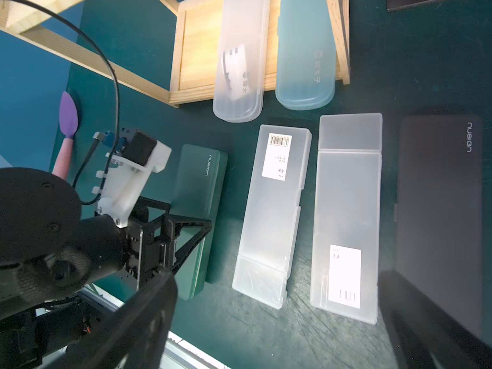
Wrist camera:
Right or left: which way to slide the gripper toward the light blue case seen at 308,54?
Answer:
Right.
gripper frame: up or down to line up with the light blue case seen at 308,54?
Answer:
Up.
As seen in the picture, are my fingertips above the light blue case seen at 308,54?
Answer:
No.
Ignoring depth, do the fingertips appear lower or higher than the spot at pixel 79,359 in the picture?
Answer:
Higher.
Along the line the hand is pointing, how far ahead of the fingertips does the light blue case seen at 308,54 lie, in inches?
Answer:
Approximately 9.5 inches.
